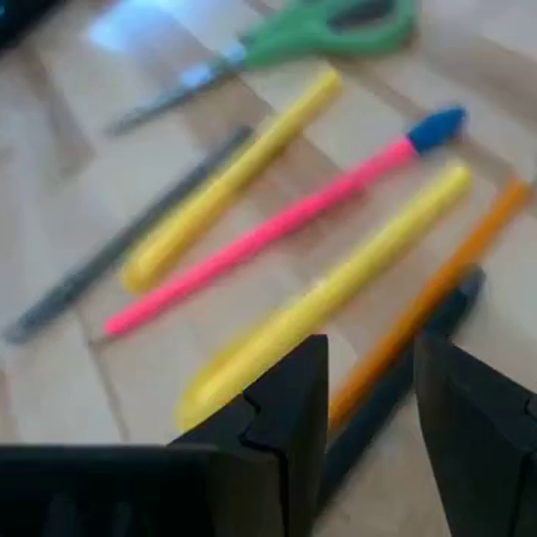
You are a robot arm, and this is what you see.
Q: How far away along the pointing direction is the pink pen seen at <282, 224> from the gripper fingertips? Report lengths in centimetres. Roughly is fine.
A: 9 cm
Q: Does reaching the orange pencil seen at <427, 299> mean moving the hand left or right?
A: right
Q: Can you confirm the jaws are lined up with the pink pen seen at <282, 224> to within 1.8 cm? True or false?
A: false
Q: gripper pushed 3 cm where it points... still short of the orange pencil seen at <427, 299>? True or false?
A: true
